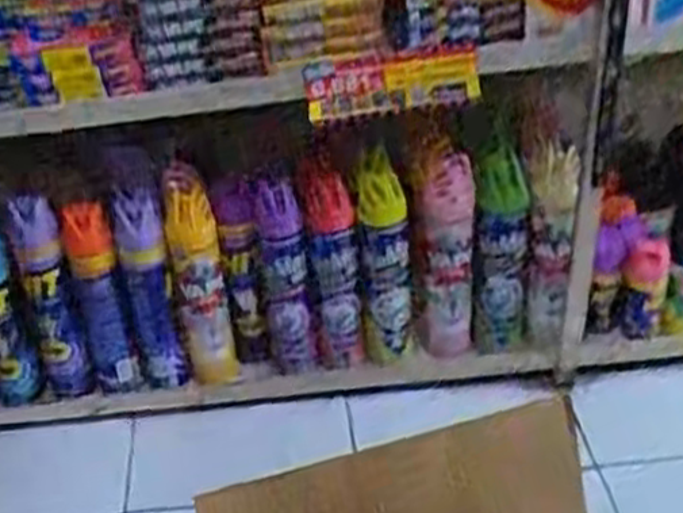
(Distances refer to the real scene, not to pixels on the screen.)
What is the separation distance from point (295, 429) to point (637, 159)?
655mm

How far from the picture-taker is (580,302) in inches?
59.99

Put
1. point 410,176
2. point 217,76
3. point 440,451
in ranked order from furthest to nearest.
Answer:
point 410,176 → point 217,76 → point 440,451

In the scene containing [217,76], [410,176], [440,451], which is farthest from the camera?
[410,176]

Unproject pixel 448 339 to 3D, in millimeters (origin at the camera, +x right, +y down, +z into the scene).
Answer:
(156, 121, 1512)

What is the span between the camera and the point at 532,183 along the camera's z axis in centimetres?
144.4

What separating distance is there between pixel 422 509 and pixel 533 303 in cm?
70.4

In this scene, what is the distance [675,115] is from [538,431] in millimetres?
835

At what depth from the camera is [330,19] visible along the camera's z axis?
1.30m

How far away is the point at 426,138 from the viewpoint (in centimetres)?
141.7

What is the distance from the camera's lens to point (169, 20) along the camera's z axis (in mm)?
1258

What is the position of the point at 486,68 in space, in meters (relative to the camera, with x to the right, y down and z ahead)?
(0.183, -0.238, 1.316)

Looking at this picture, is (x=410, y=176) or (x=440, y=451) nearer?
(x=440, y=451)

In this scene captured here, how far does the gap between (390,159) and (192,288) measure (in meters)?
0.34

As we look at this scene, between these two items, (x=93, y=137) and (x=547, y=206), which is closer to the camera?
(x=93, y=137)

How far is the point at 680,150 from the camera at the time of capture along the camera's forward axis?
157.6 cm

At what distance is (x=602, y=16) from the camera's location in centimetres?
132.2

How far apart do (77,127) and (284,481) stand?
0.66 metres

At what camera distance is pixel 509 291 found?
149.7cm

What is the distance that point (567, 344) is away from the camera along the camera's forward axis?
1.55m

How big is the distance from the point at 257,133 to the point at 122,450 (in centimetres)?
48.6

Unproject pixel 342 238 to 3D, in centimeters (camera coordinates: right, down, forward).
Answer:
(0.2, -2.5, 143.8)

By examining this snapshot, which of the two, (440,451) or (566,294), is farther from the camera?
(566,294)
